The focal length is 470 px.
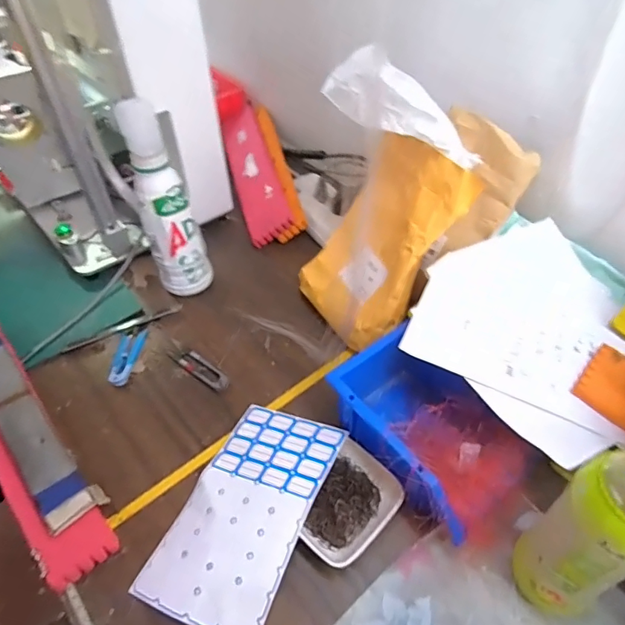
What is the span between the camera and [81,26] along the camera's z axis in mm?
636

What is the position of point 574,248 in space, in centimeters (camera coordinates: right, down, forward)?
(30.0, -7.3, 52.4)

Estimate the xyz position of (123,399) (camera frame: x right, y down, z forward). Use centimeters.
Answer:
(-21.1, 9.7, 54.4)

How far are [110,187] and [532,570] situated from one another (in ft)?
2.111

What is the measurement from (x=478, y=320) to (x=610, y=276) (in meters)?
0.181

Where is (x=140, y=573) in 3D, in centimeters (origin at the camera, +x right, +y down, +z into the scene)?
(-14.8, 22.5, 41.5)

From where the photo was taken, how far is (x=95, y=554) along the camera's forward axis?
0.423 metres

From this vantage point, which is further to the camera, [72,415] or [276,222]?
[276,222]

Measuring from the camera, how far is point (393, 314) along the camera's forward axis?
1.700ft

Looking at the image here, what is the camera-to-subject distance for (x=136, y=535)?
0.440 metres

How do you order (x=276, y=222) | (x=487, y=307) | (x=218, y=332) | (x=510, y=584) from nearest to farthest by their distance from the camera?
(x=510, y=584), (x=487, y=307), (x=218, y=332), (x=276, y=222)

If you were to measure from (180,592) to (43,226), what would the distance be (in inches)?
23.11

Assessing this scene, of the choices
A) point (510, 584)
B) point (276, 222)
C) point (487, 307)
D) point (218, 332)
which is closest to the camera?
point (510, 584)

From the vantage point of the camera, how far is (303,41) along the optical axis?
1.067m

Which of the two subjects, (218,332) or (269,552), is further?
(218,332)

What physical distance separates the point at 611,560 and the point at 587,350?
0.228m

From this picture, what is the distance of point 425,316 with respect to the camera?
47.2 centimetres

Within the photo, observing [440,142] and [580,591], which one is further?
[440,142]

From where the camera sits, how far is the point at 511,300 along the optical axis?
1.621 ft

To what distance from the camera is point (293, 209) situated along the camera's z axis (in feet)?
2.374

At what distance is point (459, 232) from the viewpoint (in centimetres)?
55.9

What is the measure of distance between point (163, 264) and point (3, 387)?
21.5 cm

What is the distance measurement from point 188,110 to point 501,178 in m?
0.403
